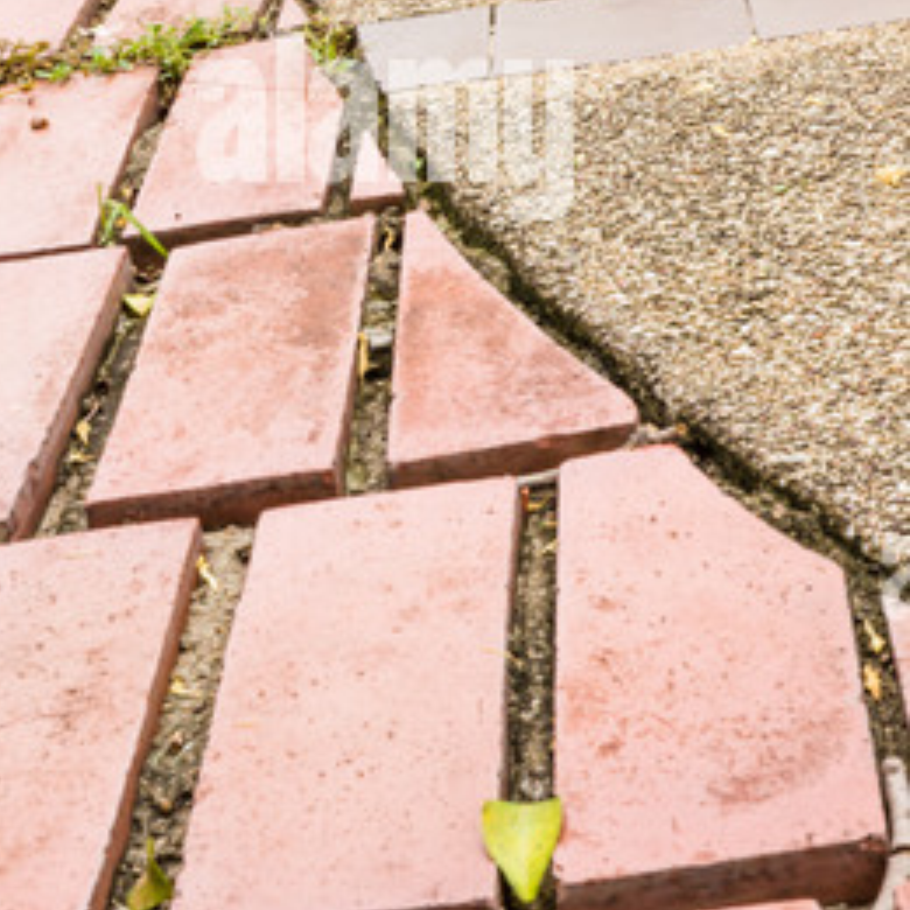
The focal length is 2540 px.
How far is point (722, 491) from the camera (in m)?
0.906
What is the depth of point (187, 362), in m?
1.003
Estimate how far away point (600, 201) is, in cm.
105.9
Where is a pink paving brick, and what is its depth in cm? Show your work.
Position in the image: (705, 705)
Endpoints: (638, 453), (754, 901)
Apparent size = sqrt((754 - 638)**2 + (901 - 453)**2) = 463 px
Physical size ~ 15.0 cm
Distance from the camera = focal length * physical size / apparent size = 2540 * 15.0 / 463 = 82.3 cm
